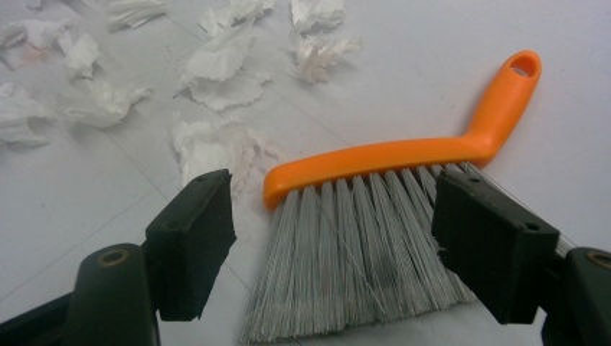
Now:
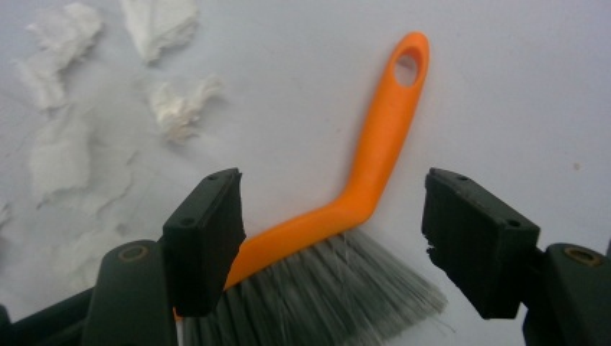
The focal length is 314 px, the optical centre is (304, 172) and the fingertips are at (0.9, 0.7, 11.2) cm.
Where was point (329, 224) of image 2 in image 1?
[454, 150]
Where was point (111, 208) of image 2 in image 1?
[235, 110]
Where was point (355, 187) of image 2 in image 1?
[477, 132]
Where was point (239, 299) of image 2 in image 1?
[333, 195]
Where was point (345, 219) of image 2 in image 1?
[469, 150]
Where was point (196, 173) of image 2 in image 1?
[319, 106]
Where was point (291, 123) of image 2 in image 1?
[411, 92]
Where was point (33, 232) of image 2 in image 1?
[161, 112]
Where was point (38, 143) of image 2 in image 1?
[201, 49]
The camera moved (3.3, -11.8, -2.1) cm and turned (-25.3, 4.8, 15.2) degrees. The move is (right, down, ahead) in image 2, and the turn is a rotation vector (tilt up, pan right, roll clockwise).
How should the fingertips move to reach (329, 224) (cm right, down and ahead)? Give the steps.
Same point in image 1: (454, 150)
Lens distortion: small
With the camera's turn undone = (454, 150) rotated by (25.3, -4.8, -15.2) degrees = (413, -42)
Parallax in y = -42 - 224 = -266 px
Pixels from centre = -42 - 172 = -214 px
Depth = (focal length * move down - pixels from centre * move ahead) / parallax = (314 * (-11.8) - (-214) * (-2.1)) / (-266) = (-3705.2 - 449.4) / (-266) = -4154.6 / (-266) = 15.6 cm
Right of the camera = (x - centre x) * depth / focal length = (329 - 304) * 15.6 / 314 = 1.2 cm
Down from the camera = (y - centre y) * depth / focal length = (224 - 172) * 15.6 / 314 = 2.6 cm
From the fingertips = (right, down, depth) - fingertips = (1.2, 2.6, 15.6) - (0.9, 0.7, 11.2) = (0.3, 1.9, 4.4) cm
Between the fingers? no
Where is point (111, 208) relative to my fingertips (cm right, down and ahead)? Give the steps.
Same point in image 1: (235, 110)
Lens distortion: small
With the camera's turn undone = (235, 110) rotated by (25.3, -4.8, -15.2) degrees = (151, -31)
Parallax in y = -31 - 208 = -239 px
Pixels from centre = -31 - 172 = -203 px
Depth = (focal length * move down - pixels from centre * move ahead) / parallax = (314 * (-11.8) - (-203) * (-2.1)) / (-239) = (-3705.2 - 426.3) / (-239) = -4131.5 / (-239) = 17.3 cm
Right of the camera = (x - centre x) * depth / focal length = (111 - 304) * 17.3 / 314 = -10.6 cm
Down from the camera = (y - centre y) * depth / focal length = (208 - 172) * 17.3 / 314 = 2.0 cm
From the fingertips = (right, down, depth) - fingertips = (-10.6, 2.0, 17.3) - (0.9, 0.7, 11.2) = (-11.5, 1.3, 6.1) cm
Between the fingers? no
